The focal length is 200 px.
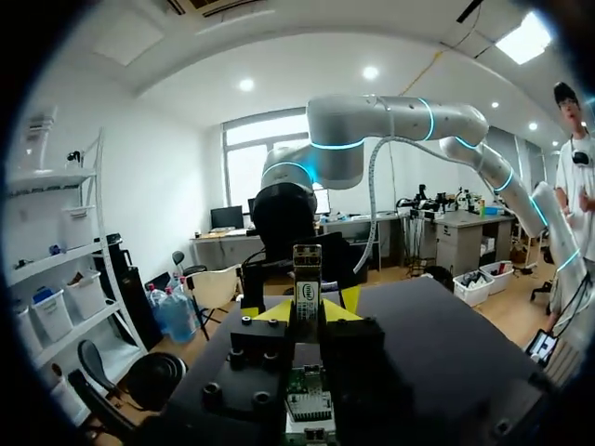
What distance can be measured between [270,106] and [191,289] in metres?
2.724

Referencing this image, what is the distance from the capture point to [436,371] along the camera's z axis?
0.217 meters

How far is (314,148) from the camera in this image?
1.071 feet

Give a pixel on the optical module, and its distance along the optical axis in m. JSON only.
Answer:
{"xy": [308, 278], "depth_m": 0.103}

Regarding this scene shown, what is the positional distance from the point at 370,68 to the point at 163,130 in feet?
8.940

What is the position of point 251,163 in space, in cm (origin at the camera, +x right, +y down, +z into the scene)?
(-92.6, -106.5, 308.4)

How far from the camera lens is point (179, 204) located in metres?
2.324

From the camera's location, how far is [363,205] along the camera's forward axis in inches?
111.98

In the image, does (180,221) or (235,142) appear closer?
(180,221)

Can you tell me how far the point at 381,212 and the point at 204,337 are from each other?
8.708 feet

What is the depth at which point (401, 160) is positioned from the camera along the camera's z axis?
2657 mm

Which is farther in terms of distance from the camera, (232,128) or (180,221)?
(232,128)

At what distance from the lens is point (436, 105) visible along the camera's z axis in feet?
0.920

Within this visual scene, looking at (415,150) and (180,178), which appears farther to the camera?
(415,150)

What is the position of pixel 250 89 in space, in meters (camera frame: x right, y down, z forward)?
(-0.720, -1.773, 1.989)

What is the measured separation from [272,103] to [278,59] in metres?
1.068

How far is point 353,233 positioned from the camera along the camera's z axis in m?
2.754

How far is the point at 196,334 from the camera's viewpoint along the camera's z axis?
4.621ft
